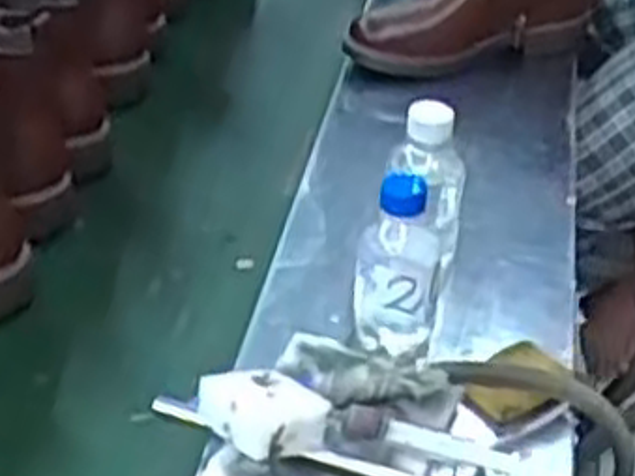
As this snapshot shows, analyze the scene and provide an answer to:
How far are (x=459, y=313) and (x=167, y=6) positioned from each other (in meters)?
0.596

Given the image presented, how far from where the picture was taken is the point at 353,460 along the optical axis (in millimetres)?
739

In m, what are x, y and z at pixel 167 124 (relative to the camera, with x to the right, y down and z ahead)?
(-0.139, -0.107, 1.158)

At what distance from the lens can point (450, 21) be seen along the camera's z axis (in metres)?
1.180

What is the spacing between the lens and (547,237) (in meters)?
0.998

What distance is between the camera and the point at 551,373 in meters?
0.805

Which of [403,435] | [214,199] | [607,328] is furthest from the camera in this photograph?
[607,328]

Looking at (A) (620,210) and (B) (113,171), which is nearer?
(B) (113,171)

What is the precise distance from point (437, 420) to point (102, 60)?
0.524 m

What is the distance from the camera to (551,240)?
994mm

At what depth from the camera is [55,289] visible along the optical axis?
3.214 ft

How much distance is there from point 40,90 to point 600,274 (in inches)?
29.31

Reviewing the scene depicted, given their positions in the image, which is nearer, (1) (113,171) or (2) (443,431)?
(2) (443,431)

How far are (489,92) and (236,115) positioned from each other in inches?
10.79

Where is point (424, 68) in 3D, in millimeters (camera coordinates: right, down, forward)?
(107, -171, 1215)

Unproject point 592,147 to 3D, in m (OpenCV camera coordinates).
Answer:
(0.278, -0.092, 1.203)

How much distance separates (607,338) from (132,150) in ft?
2.216

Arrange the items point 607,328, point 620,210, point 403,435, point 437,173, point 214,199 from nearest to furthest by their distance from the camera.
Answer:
point 403,435, point 437,173, point 214,199, point 620,210, point 607,328

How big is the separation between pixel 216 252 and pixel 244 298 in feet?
0.159

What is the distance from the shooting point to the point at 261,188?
1.041m

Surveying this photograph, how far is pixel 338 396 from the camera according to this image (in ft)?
2.529

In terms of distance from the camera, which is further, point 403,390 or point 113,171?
point 113,171

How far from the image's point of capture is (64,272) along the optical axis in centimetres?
99.9
